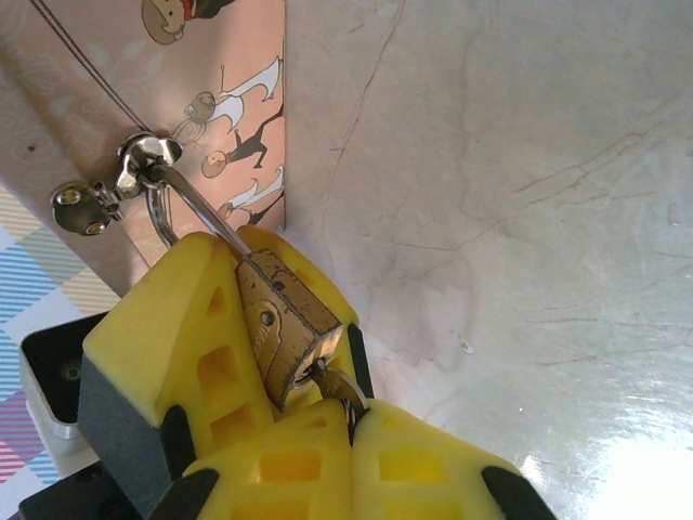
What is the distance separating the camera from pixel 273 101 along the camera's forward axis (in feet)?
0.480

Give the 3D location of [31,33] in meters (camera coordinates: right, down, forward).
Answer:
(-0.060, -0.044, 0.082)

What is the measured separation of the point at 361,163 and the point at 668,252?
0.089 metres

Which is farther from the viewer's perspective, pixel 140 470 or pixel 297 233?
pixel 297 233

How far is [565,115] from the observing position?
0.082m

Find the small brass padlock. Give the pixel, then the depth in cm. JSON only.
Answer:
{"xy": [287, 325], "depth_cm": 8.8}

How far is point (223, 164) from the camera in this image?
151 mm

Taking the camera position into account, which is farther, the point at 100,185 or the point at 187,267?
the point at 100,185

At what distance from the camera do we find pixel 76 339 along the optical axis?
0.158m

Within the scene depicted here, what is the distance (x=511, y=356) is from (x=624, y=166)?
0.297ft

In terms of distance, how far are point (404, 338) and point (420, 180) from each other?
10.9cm

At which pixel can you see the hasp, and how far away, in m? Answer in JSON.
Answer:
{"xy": [141, 157], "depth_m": 0.113}

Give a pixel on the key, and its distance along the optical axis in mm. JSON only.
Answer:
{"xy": [344, 391], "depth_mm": 88}

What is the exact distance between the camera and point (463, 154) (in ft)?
0.354

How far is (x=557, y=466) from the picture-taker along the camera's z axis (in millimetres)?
183

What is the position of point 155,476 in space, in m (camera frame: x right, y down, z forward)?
(-0.037, 0.042, 0.083)

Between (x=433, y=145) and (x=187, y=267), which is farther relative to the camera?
(x=433, y=145)

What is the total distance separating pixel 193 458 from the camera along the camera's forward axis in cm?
8.2

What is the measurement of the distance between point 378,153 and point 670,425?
113mm

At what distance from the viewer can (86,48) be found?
0.088m
